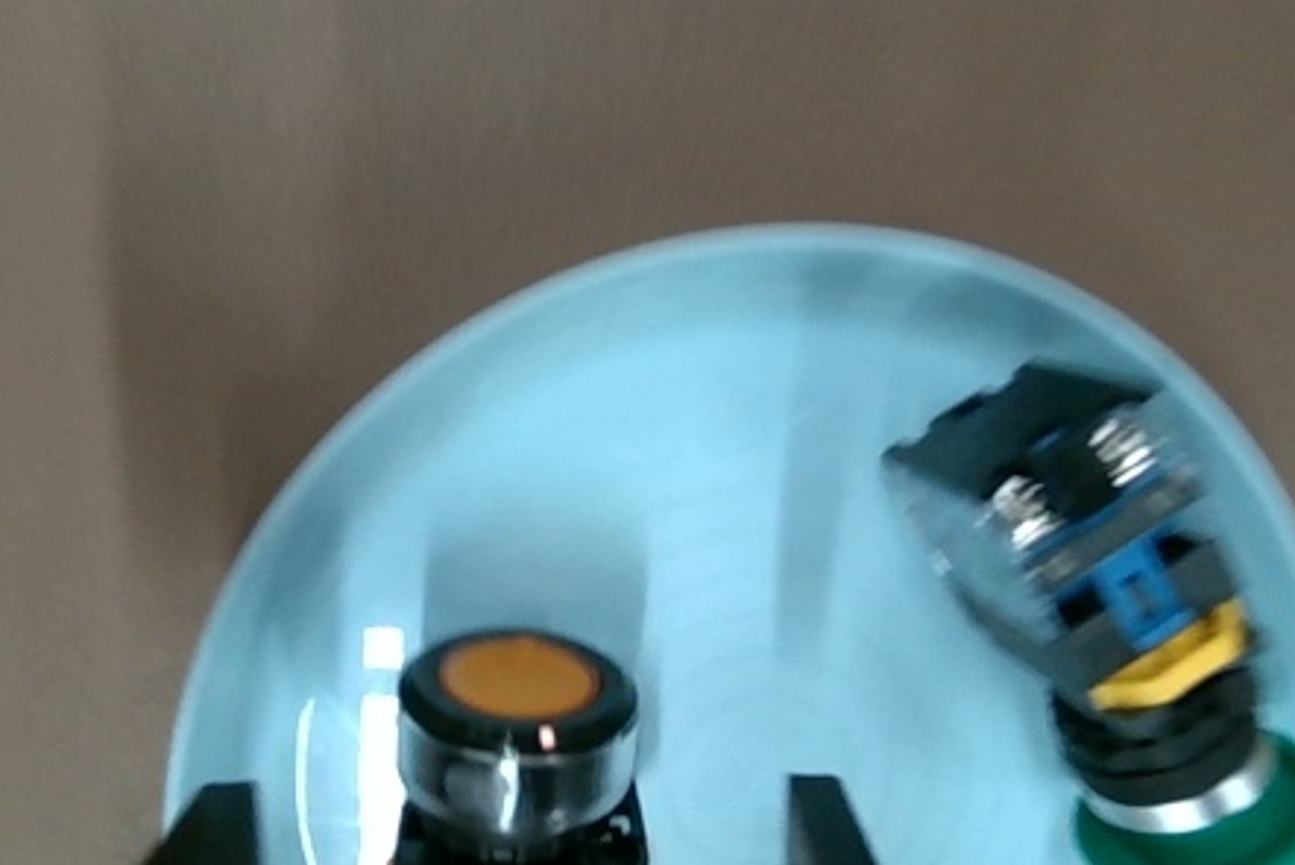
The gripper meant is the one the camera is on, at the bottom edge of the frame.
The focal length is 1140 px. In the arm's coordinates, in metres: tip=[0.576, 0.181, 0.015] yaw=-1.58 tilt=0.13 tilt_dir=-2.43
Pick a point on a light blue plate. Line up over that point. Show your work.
Light blue plate: at (631, 467)
Where the gripper would land: (527, 823)
Error right in the image ≈ 0.019 m
Error up in the image ≈ 0.047 m
Image right, in the arm's axes = (cos(yaw), sin(yaw)) = (cos(-1.58), sin(-1.58)) = (-0.009, -1.000)
Image up, in the arm's axes = (-sin(yaw), cos(yaw)) = (1.000, -0.009)
Move = error right × image right + error up × image up = 0.019 × (-0.009, -1.000) + 0.047 × (1.000, -0.009) = (0.047, -0.019) m
Goal = tip + move = (0.576, 0.181) + (0.047, -0.019) = (0.623, 0.162) m
Distance to move = √(0.047² + (-0.019)²) = 0.051 m
Lined up already (within 0.02 m)? 0.051 ≥ 0.02, so no
